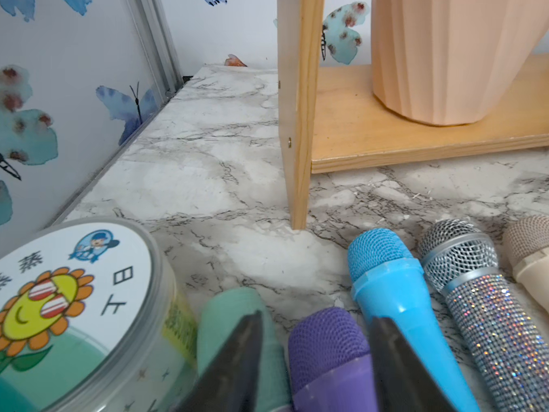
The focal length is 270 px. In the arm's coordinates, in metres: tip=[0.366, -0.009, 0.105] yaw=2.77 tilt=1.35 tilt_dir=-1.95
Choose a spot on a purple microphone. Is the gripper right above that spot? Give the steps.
Purple microphone: pixel (331, 367)
Where the gripper would land: (313, 379)
Error right in the image ≈ 0.009 m
Error up in the image ≈ 0.005 m
Image right, in the arm's axes = (cos(yaw), sin(yaw)) = (cos(2.77), sin(2.77)) = (-0.932, 0.363)
Image up, in the arm's axes = (-sin(yaw), cos(yaw)) = (-0.363, -0.932)
Move = error right · image right + error up · image up = 0.009 · (-0.932, 0.363) + 0.005 · (-0.363, -0.932) = (-0.010, -0.001) m
Target = tip + move = (0.366, -0.009) + (-0.010, -0.001) = (0.356, -0.010) m
Length of the move = √((-0.010)² + (-0.001)²) = 0.010 m
Lined up (within 0.02 m)? 0.010 < 0.02, so yes
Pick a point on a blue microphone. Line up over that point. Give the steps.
Blue microphone: pixel (390, 293)
Where the gripper would land: (313, 379)
Error right in the image ≈ 0.047 m
Error up in the image ≈ 0.043 m
Image right, in the arm's axes = (cos(yaw), sin(yaw)) = (cos(2.77), sin(2.77)) = (-0.932, 0.363)
Image up, in the arm's axes = (-sin(yaw), cos(yaw)) = (-0.363, -0.932)
Move = error right · image right + error up · image up = 0.047 · (-0.932, 0.363) + 0.043 · (-0.363, -0.932) = (-0.059, -0.023) m
Target = tip + move = (0.366, -0.009) + (-0.059, -0.023) = (0.307, -0.032) m
Length of the move = √((-0.059)² + (-0.023)²) = 0.063 m
Lined up already (within 0.02 m)? 0.063 ≥ 0.02, so no
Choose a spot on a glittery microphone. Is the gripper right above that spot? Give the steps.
Glittery microphone: pixel (528, 380)
Where the gripper would land: (313, 379)
Error right in the image ≈ 0.111 m
Error up in the image ≈ 0.004 m
Image right, in the arm's axes = (cos(yaw), sin(yaw)) = (cos(2.77), sin(2.77)) = (-0.932, 0.363)
Image up, in the arm's axes = (-sin(yaw), cos(yaw)) = (-0.363, -0.932)
Move = error right · image right + error up · image up = 0.111 · (-0.932, 0.363) + 0.004 · (-0.363, -0.932) = (-0.105, 0.037) m
Target = tip + move = (0.366, -0.009) + (-0.105, 0.037) = (0.261, 0.028) m
Length of the move = √((-0.105)² + 0.037²) = 0.111 m
Lined up (within 0.02 m)? 0.111 ≥ 0.02, so no
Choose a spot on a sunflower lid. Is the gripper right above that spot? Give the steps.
Sunflower lid: pixel (32, 326)
Where the gripper would land: (313, 379)
Error right in the image ≈ -0.105 m
Error up in the image ≈ 0.003 m
Image right, in the arm's axes = (cos(yaw), sin(yaw)) = (cos(2.77), sin(2.77)) = (-0.932, 0.363)
Image up, in the arm's axes = (-sin(yaw), cos(yaw)) = (-0.363, -0.932)
Move = error right · image right + error up · image up = -0.105 · (-0.932, 0.363) + 0.003 · (-0.363, -0.932) = (0.097, -0.041) m
Target = tip + move = (0.366, -0.009) + (0.097, -0.041) = (0.463, -0.050) m
Length of the move = √(0.097² + (-0.041)²) = 0.105 m
Lined up (within 0.02 m)? 0.105 ≥ 0.02, so no
